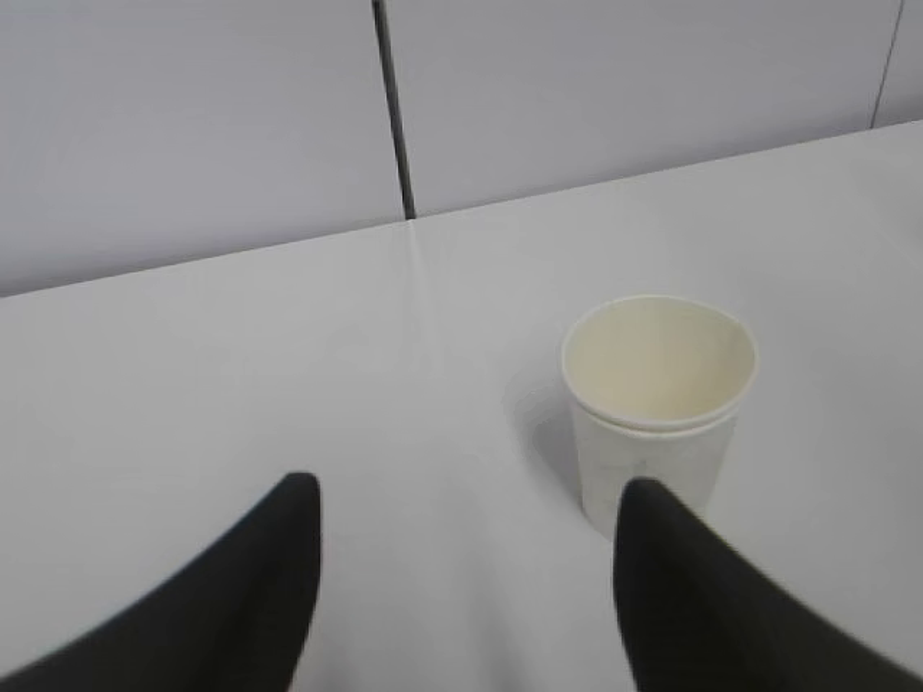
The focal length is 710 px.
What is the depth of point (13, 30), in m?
0.414
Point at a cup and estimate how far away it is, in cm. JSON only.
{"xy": [658, 368], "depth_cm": 29.9}
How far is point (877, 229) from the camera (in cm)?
45.5
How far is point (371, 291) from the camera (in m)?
0.459
